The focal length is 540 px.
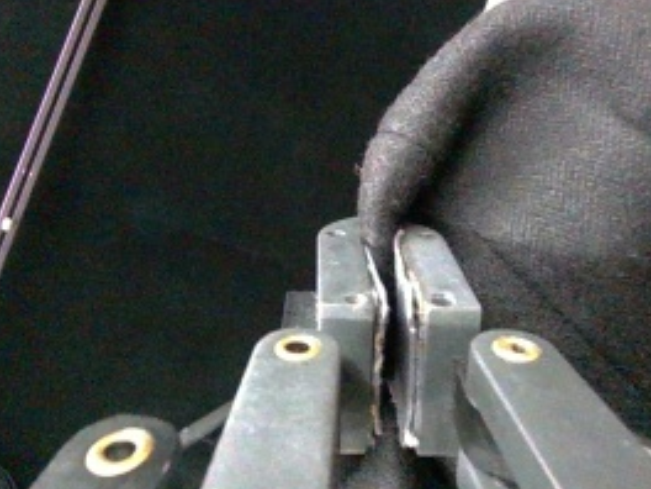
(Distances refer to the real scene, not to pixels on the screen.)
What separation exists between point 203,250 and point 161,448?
1.160 m

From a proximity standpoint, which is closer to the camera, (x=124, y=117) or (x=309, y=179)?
(x=124, y=117)

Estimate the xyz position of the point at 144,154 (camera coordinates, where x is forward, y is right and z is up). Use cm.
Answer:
(108.5, -36.8, 18.3)

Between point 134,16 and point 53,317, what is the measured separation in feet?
2.074

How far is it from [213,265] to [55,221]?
0.333m

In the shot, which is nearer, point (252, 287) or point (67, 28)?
point (67, 28)

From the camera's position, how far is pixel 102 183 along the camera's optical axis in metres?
1.073

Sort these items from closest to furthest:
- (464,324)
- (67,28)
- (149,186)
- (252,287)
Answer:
(464,324) < (67,28) < (149,186) < (252,287)

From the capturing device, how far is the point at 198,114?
109.9 centimetres

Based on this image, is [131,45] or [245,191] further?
[245,191]

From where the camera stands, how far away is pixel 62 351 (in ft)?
3.795

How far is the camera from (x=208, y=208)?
1166mm

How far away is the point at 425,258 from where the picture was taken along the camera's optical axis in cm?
9.7

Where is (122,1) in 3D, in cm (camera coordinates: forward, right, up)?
(98.6, -38.0, 45.4)

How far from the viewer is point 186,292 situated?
47.57 inches

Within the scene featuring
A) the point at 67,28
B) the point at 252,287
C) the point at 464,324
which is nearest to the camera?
the point at 464,324

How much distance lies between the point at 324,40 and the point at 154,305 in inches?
27.02

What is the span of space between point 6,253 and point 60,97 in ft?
1.018

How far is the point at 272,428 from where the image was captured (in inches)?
2.39

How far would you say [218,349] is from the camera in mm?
1281

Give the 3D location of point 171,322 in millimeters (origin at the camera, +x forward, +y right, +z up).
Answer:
(1219, -348, -175)

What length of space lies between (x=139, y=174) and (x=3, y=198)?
249mm

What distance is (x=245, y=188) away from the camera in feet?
3.872
